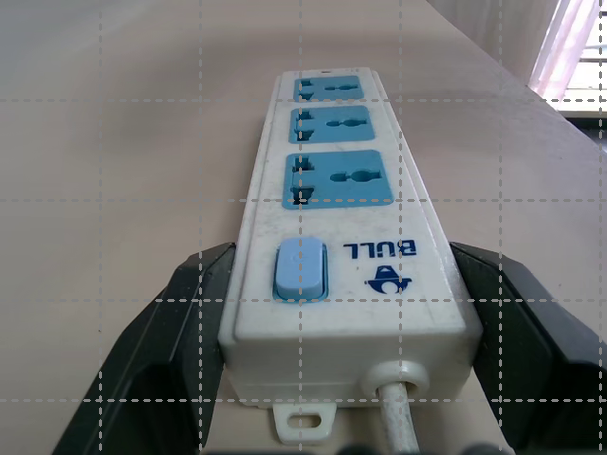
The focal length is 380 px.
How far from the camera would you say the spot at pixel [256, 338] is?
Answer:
It's roughly 7.8 centimeters from the lens.
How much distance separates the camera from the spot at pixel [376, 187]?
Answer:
11.6 centimeters or so.
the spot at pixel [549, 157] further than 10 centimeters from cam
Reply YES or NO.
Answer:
YES
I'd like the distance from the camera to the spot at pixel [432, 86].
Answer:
Roughly 27.0 centimeters.
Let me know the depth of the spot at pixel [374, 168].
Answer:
I'd estimate 12.5 centimeters.
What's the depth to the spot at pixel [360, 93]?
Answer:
It's roughly 17.8 centimeters from the lens.
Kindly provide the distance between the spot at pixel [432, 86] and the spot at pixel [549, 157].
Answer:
Roughly 10.6 centimeters in a straight line.
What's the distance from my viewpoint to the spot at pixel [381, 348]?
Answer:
It's 7.9 centimeters away.
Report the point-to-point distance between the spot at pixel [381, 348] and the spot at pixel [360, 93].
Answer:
That's roughly 13.4 centimeters.
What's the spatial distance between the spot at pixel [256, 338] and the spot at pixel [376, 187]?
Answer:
About 6.2 centimeters, straight-line.
